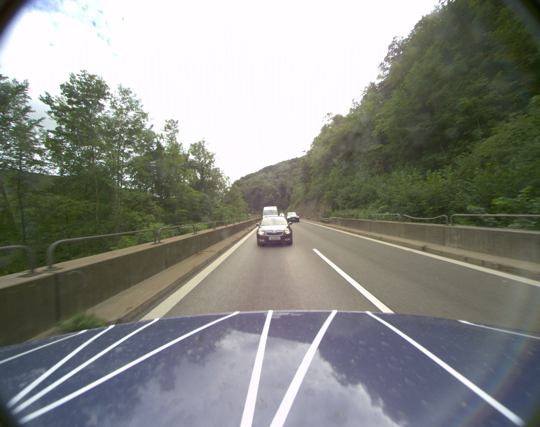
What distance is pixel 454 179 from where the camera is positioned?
41.3ft

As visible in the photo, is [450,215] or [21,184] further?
[21,184]

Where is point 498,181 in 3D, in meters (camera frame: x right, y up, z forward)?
(10.22, 1.54, 8.50)

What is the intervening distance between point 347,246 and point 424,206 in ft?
20.1

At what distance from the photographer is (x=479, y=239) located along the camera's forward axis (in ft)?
18.0

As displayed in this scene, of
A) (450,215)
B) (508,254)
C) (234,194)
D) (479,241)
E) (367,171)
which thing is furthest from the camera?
(234,194)

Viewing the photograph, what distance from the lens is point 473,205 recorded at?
862 centimetres

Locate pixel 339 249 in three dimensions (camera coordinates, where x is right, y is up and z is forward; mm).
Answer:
(2945, -1482, 8200)

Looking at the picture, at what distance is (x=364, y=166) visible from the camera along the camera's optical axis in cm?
2447

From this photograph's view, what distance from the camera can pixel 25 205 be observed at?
22750 millimetres

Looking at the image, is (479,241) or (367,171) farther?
(367,171)

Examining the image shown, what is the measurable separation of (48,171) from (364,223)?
37.6 m

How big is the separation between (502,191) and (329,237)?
859 cm

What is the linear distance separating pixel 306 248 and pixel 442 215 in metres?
8.15

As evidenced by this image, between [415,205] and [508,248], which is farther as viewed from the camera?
[415,205]

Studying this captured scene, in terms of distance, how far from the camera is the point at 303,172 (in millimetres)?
49594

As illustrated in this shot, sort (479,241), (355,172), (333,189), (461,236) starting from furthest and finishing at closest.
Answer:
(333,189), (355,172), (461,236), (479,241)

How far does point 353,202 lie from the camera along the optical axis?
71.1 feet

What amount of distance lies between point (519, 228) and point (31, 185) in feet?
140

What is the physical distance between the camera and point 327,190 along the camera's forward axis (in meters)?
26.7

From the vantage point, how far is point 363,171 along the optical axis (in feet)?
78.0

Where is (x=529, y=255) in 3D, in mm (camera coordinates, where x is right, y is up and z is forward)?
(6016, -938, 4417)

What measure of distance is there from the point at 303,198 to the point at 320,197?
41.8ft
